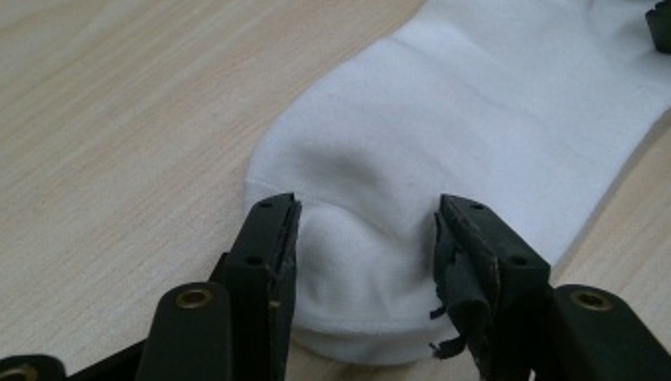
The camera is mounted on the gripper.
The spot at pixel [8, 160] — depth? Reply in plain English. The estimated depth of the spot at pixel [8, 160] from the camera is 4.9 inches.
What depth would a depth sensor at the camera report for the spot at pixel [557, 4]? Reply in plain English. In camera coordinates, the spot at pixel [557, 4] has a depth of 6.3 inches.
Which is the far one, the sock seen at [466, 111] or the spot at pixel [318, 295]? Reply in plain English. Of the sock seen at [466, 111] and the spot at pixel [318, 295], the one sitting further away is the sock seen at [466, 111].
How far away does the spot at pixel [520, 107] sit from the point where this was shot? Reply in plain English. Seen from the camera, the spot at pixel [520, 107] lies at a depth of 5.2 inches.
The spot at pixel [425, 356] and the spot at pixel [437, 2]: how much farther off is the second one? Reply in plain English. Seen from the camera, the spot at pixel [437, 2] lies further off than the spot at pixel [425, 356] by about 2.4 inches.
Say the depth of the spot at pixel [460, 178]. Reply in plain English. From where the picture was taken, the spot at pixel [460, 178] is about 4.4 inches away.
